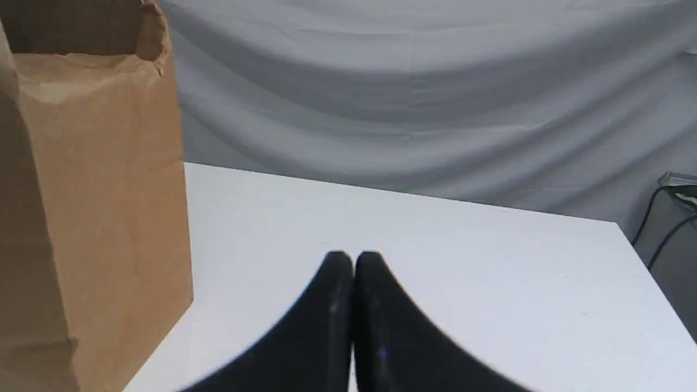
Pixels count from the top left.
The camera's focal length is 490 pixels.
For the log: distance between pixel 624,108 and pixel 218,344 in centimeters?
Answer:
118.0 cm
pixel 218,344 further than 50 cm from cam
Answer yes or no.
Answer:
no
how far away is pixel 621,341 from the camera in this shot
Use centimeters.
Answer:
47.0 cm
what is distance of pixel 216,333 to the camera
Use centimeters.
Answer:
43.2 cm
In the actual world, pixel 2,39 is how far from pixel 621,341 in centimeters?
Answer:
52.9 cm
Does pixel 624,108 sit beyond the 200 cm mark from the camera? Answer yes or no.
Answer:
no
